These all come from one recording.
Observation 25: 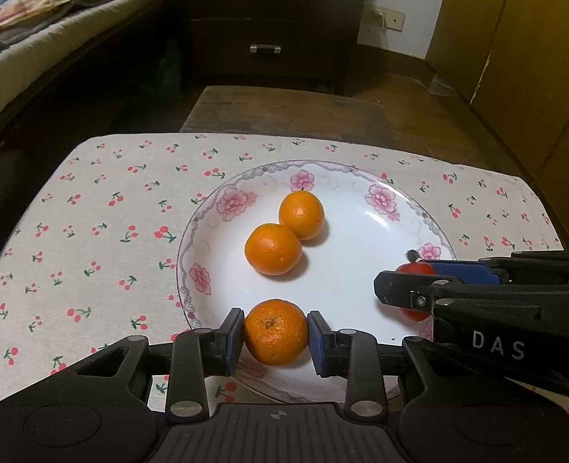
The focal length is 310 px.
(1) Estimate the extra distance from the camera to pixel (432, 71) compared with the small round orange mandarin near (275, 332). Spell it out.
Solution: One hundred one centimetres.
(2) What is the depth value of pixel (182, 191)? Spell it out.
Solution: Twenty-six centimetres.
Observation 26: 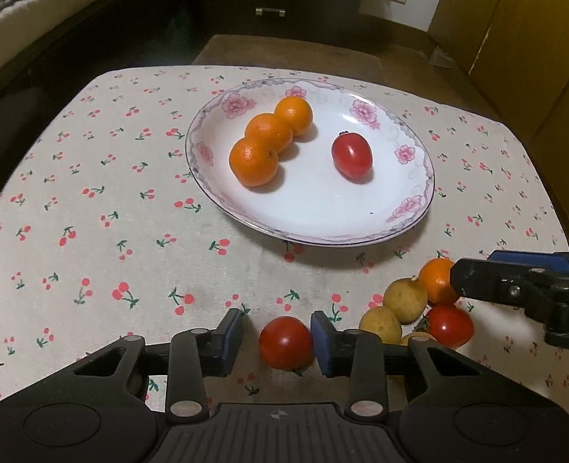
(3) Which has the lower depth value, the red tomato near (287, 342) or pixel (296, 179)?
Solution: The red tomato near (287, 342).
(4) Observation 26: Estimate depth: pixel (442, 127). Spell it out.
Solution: Thirty-one centimetres.
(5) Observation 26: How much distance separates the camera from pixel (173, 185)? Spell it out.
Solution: Twenty-two centimetres.
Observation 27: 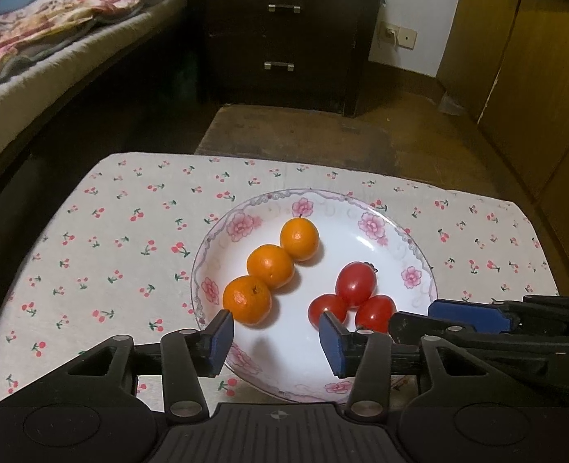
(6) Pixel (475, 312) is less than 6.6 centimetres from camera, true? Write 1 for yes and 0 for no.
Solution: 0
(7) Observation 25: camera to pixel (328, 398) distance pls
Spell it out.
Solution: Fourteen centimetres.
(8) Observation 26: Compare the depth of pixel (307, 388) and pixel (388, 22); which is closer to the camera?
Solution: Pixel (307, 388).
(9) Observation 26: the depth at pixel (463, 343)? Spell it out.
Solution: Sixteen centimetres.
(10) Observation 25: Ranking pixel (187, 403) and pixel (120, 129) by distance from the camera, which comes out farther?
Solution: Pixel (120, 129).
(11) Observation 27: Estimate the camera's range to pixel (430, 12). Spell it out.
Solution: Ninety-seven centimetres.
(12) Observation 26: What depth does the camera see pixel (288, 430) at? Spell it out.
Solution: Five centimetres.
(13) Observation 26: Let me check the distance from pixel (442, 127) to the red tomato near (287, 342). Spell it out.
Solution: Thirty-one centimetres.
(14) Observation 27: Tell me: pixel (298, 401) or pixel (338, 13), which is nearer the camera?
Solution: Pixel (298, 401).
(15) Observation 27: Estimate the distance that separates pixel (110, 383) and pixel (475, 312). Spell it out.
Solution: Nineteen centimetres.
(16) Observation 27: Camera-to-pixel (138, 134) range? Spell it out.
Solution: Fifty-eight centimetres.
